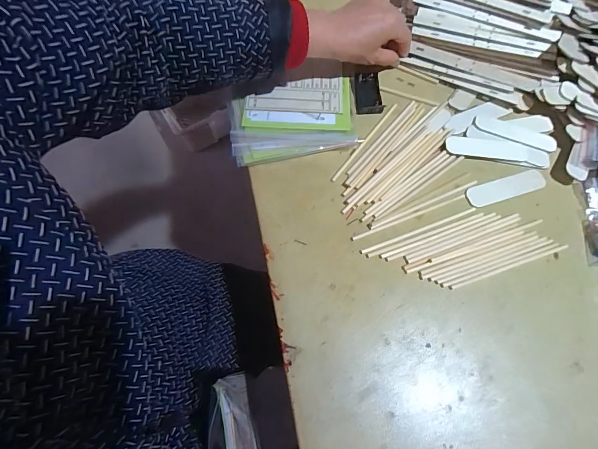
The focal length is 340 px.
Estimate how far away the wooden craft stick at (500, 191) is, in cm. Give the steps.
Edges: (467, 199), (544, 177)
True span ≈ 9.9 cm
Apparent span = √((544 - 467)² + (199 - 177)²) = 80 px
Depth = focal length × true span / apparent span = 340 × 9.9 / 80 = 42.1 cm
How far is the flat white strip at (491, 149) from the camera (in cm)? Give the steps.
Edges: (445, 145), (527, 153)
True span ≈ 10.6 cm
Apparent span = √((527 - 445)² + (153 - 145)²) = 82 px
Depth = focal length × true span / apparent span = 340 × 10.6 / 82 = 44.0 cm
